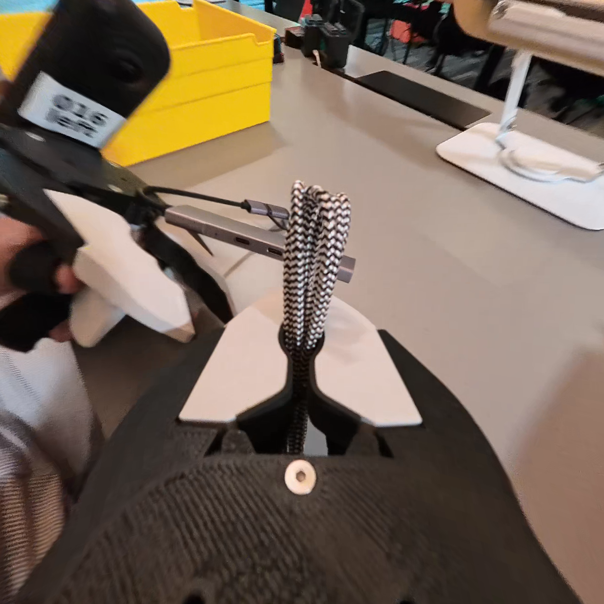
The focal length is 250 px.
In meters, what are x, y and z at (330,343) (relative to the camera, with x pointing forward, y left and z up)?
(0.090, -0.010, -0.015)

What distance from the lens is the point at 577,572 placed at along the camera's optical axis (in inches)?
5.40

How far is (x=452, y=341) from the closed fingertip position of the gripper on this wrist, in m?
0.146

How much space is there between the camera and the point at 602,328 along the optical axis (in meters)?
0.221

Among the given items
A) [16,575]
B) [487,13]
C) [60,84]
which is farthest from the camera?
[487,13]

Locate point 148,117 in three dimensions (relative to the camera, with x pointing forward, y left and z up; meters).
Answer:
(0.297, 0.180, 0.217)

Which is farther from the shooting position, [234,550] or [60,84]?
[60,84]

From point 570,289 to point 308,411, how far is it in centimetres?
30.6

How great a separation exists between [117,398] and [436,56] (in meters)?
2.878

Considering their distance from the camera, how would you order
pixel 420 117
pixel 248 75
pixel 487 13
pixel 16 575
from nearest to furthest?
1. pixel 16 575
2. pixel 487 13
3. pixel 248 75
4. pixel 420 117

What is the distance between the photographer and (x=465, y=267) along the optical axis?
25.3 centimetres

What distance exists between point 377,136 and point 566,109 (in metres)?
2.196

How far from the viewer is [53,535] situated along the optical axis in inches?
7.79

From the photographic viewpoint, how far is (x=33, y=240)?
0.133 meters

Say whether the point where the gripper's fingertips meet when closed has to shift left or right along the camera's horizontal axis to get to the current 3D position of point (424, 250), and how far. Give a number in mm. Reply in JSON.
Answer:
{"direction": "right", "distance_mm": 128}

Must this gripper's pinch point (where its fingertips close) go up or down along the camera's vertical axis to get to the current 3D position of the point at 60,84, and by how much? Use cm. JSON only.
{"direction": "up", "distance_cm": 10.4}

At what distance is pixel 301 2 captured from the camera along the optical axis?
8.149 feet

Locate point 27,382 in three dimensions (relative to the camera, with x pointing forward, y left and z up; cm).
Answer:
(26.8, 29.0, -8.5)

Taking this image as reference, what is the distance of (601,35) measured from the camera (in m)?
0.207

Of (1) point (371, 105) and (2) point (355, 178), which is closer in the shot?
(2) point (355, 178)

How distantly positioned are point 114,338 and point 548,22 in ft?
1.507

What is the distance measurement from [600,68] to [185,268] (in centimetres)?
38.8

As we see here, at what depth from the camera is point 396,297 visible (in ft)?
0.757

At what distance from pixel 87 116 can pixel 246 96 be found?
0.904 ft

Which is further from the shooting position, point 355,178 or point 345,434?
point 355,178

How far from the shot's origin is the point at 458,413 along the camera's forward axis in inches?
2.65

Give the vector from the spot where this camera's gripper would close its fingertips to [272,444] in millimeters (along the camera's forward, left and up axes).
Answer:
(15, 18, -97)
